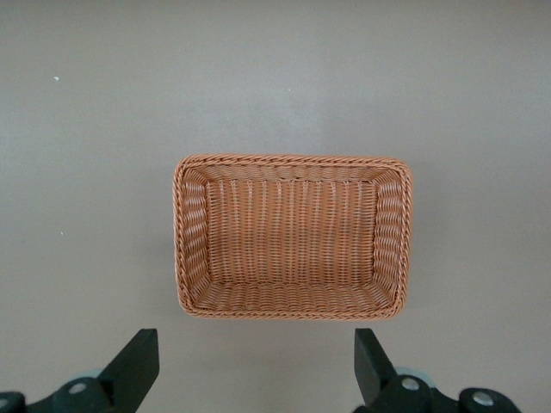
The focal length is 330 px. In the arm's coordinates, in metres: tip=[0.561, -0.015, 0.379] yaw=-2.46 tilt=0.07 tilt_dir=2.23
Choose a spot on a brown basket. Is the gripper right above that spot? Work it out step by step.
Brown basket: pixel (292, 163)
Where the gripper would land: (272, 211)
Gap right in the picture ≈ 0.031 m
Gap up in the picture ≈ 0.076 m
Picture right, in the arm's axes = (cos(yaw), sin(yaw)) = (cos(-2.46), sin(-2.46)) = (-0.777, -0.630)
Picture up, in the arm's axes = (-sin(yaw), cos(yaw)) = (0.630, -0.777)
Move = gap right × picture right + gap up × picture up = 0.031 × (-0.777, -0.630) + 0.076 × (0.630, -0.777) = (0.024, -0.079) m
Target = tip + move = (0.561, -0.015) + (0.024, -0.079) = (0.585, -0.094) m
Length of the move = √(0.024² + (-0.079)²) = 0.083 m
Lined up (within 0.02 m)? 0.083 ≥ 0.02, so no
